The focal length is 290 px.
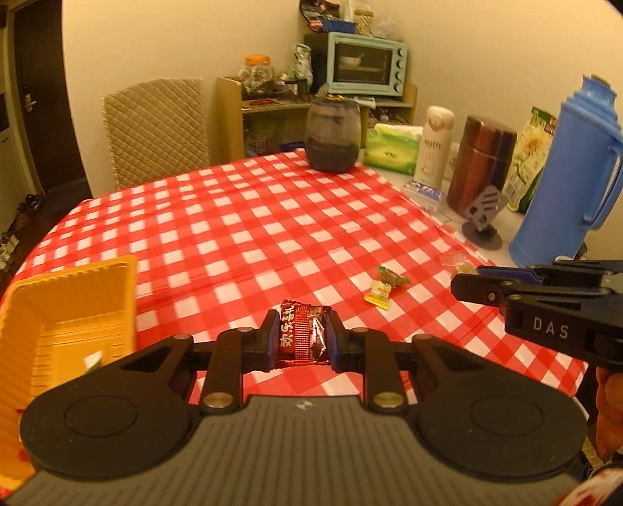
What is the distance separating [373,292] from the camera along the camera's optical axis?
13.78 inches

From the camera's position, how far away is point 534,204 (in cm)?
37.2

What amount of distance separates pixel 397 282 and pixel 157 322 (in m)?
0.304

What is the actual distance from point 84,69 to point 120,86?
0.223 m

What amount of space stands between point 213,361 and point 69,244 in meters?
0.523

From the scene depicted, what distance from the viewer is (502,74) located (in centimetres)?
77.1

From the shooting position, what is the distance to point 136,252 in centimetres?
40.4

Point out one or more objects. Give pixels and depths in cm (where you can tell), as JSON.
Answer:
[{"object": "yellow tray", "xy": [70, 296], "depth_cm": 27.5}, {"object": "green candy", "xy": [393, 277], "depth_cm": 35.9}, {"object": "tissue pack", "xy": [391, 150], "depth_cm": 65.5}, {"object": "small white-green packet", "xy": [92, 360], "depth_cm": 22.2}, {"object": "red-brown wrapped snack", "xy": [302, 335], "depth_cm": 13.6}, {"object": "dark glass jar", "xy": [332, 134]}]

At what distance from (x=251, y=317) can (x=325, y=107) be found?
453 mm

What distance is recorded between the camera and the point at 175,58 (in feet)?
3.371

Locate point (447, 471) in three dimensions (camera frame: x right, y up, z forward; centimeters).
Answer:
(2.6, -4.1, 3.5)

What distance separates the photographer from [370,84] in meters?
1.212

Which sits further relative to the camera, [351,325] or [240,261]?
[240,261]

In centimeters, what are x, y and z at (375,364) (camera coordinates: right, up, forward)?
(2.1, -3.5, 7.8)

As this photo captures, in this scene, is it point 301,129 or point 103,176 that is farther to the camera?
point 301,129

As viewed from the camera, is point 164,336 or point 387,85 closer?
point 164,336

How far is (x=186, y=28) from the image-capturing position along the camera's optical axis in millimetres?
965

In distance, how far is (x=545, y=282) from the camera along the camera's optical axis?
0.145 metres
